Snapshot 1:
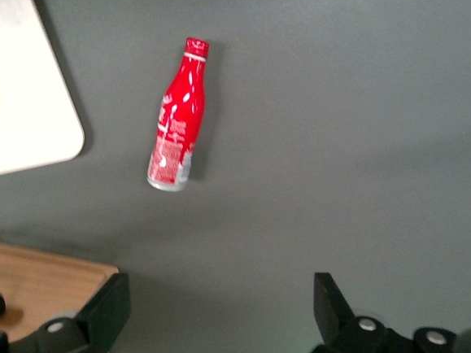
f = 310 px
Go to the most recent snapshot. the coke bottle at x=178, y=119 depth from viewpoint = 14.4 inches
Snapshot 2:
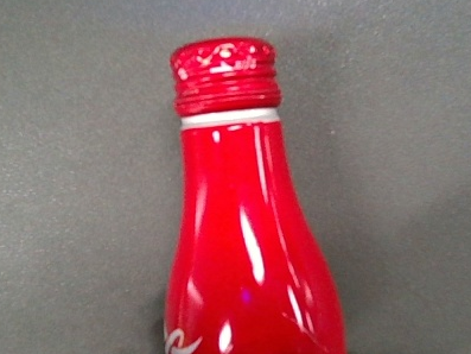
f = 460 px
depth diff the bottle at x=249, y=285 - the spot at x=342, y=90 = -1.5 inches
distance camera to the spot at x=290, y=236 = 4.5 inches
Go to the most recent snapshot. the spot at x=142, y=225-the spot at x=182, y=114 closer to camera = The spot at x=182, y=114
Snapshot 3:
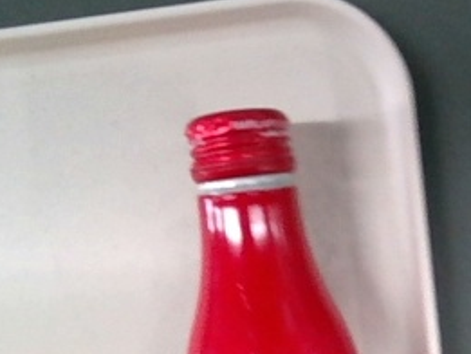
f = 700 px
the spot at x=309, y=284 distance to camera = 6.8 inches
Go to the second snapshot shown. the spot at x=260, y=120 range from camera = 4.5 inches
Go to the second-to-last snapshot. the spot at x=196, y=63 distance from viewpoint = 4.5 inches
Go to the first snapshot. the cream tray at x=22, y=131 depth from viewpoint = 16.6 inches
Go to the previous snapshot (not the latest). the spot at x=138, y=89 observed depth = 6.0 inches
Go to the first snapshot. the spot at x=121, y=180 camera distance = 17.6 inches
